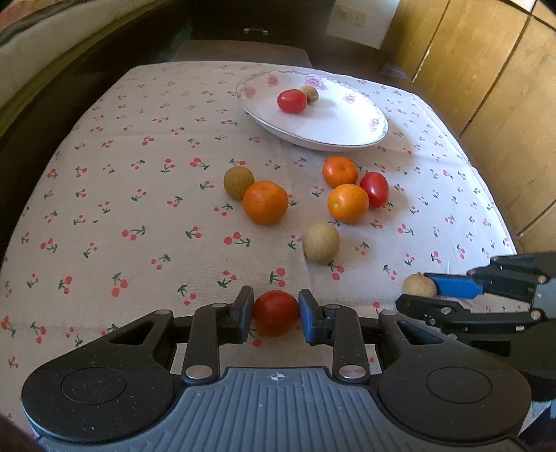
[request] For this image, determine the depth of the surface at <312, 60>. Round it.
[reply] Approximately 0.90 m
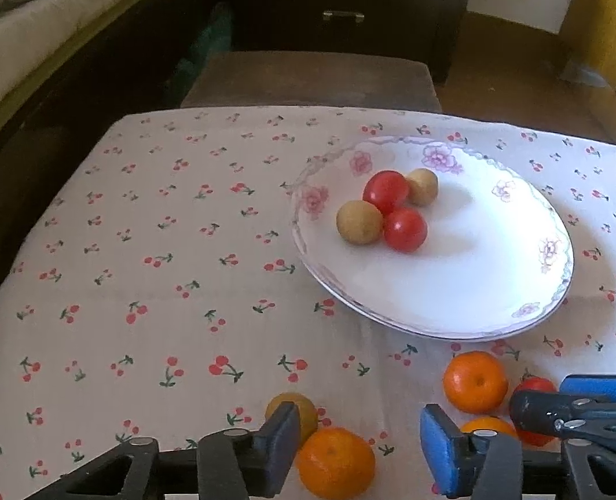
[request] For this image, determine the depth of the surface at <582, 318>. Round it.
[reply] Approximately 0.25 m
